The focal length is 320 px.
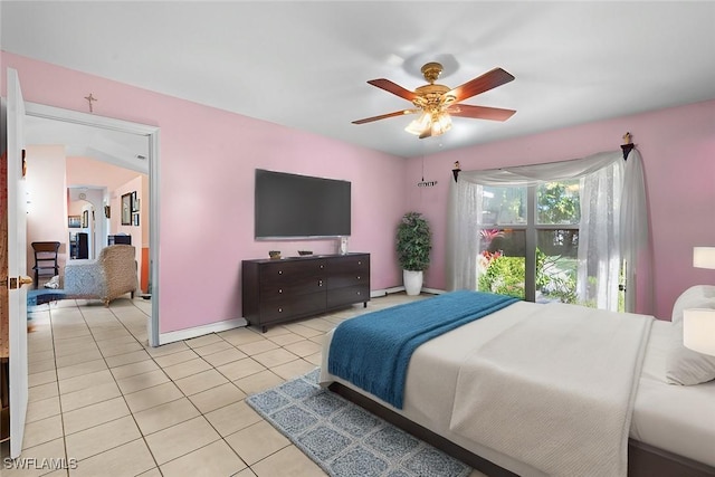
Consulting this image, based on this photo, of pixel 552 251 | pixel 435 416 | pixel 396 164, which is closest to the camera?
pixel 435 416

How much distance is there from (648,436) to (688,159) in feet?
11.6

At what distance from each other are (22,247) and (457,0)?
296 centimetres

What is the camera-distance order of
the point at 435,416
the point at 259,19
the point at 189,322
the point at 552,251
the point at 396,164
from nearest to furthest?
the point at 435,416 < the point at 259,19 < the point at 189,322 < the point at 552,251 < the point at 396,164

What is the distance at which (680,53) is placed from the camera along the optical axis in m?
2.40

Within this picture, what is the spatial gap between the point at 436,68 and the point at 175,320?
3.43 metres

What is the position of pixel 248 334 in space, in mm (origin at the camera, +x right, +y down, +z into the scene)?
(-1220, 1076, 3588)

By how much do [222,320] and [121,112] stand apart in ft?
7.66

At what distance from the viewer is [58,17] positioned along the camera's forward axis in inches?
80.9

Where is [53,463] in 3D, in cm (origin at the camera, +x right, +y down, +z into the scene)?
(-156, 115, 164)

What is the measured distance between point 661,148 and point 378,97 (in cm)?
315

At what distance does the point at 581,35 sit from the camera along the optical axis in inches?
85.5

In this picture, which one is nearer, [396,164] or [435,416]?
[435,416]

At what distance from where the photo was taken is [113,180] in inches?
312

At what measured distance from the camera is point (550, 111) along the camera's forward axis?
3.57 metres

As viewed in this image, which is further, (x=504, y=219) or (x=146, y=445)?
(x=504, y=219)

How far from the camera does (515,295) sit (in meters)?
4.76

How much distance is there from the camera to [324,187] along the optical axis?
15.3 ft

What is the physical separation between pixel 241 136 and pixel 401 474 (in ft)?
11.9

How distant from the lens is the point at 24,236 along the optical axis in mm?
1988

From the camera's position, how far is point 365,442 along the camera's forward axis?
180 cm

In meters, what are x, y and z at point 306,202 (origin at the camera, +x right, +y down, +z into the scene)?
(-0.71, -0.50, 4.46)

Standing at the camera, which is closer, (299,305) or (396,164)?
(299,305)
